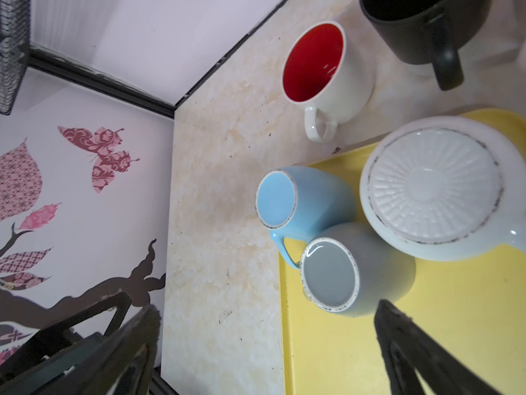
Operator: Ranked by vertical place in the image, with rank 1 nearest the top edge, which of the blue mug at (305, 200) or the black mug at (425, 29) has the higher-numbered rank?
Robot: the blue mug
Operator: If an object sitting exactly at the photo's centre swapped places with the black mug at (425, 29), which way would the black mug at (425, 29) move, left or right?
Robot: left
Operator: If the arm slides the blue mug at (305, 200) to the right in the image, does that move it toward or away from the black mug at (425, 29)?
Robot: toward
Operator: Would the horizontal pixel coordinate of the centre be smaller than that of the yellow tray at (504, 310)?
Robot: yes
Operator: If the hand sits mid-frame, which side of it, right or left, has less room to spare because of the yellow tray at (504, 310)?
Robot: right
